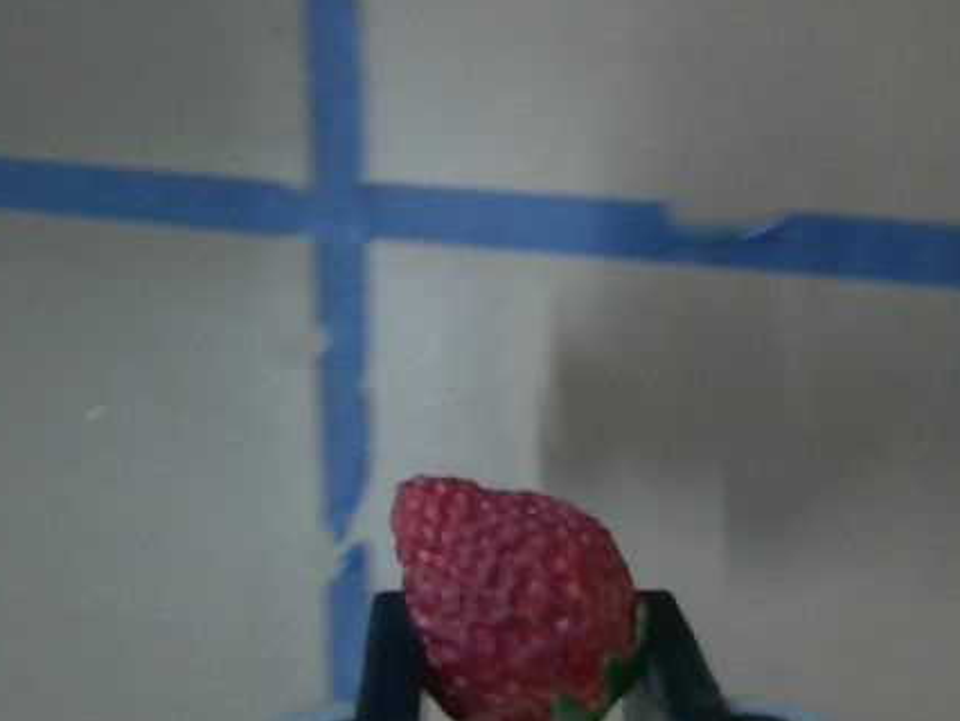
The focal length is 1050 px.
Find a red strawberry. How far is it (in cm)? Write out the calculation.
Pixel: (514, 613)
Endpoints: (481, 486), (565, 717)
Size in the image = sqrt((565 - 481)^2 + (717 - 486)^2) = 246 px
Real size ≈ 3.1 cm
Depth = focal length * real size / size in the image = 1050 * 3.1 / 246 = 13.2 cm
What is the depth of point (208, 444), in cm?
19.9
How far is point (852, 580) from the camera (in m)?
0.174
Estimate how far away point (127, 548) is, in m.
0.210
